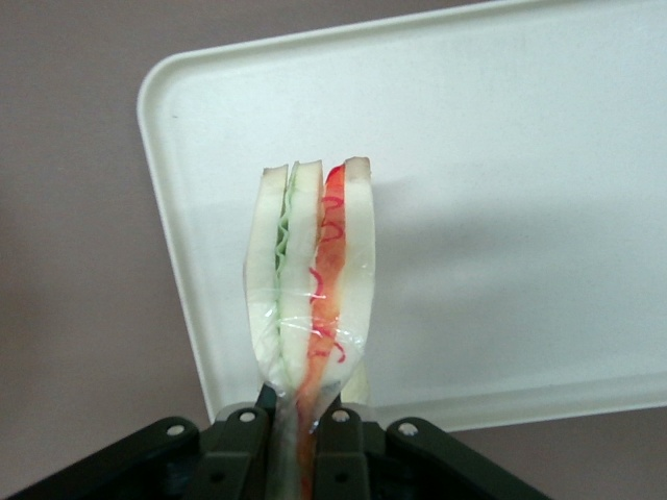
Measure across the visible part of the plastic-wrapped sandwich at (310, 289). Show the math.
True size ~ 11.0 cm
Edges: (310, 163), (310, 470)
Apparent size = 470 - 163 = 307 px
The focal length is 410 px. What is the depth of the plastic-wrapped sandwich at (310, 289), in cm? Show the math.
Depth = focal length * true size / apparent size = 410 * 11.0 / 307 = 14.7 cm
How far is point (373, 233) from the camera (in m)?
0.14
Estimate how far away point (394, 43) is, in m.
0.24
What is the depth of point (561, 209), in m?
0.26
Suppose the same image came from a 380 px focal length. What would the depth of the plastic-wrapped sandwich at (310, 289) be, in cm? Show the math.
Depth = focal length * true size / apparent size = 380 * 11.0 / 307 = 13.6 cm
